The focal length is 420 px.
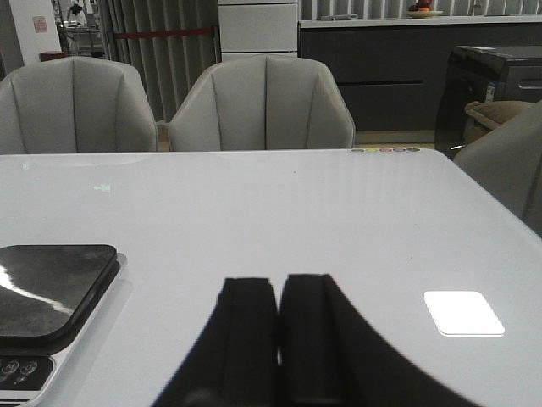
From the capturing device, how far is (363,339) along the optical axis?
8.3 cm

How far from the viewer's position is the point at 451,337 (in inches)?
14.54

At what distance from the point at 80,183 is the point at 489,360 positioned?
2.167ft

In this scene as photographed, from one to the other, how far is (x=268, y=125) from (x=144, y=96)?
33.9cm

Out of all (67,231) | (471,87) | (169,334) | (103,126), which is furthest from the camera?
(471,87)

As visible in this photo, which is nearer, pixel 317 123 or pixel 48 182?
pixel 48 182

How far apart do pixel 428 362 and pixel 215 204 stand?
382 mm

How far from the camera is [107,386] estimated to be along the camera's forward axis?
1.073 ft

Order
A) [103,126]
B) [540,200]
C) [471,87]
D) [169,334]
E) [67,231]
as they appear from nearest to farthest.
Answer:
[169,334] < [67,231] < [540,200] < [103,126] < [471,87]

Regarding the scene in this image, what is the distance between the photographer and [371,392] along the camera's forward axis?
6.6 centimetres

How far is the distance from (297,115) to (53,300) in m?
0.848

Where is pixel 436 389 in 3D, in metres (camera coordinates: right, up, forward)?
(0.027, -0.031, 0.067)

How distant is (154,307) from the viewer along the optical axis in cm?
41.6

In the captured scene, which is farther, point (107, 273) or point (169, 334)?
point (107, 273)

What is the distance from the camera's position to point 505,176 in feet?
2.429

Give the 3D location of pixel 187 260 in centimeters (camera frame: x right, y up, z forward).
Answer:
(-9.6, -7.9, 49.3)

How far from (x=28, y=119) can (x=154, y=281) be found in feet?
2.946

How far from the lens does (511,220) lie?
56.6cm

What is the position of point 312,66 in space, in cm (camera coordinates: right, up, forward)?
(11.6, 33.7, 111.0)

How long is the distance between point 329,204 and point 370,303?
0.760ft

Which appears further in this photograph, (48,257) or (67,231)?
(67,231)

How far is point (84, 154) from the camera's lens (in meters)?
0.884

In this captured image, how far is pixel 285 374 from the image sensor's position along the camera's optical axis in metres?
0.081
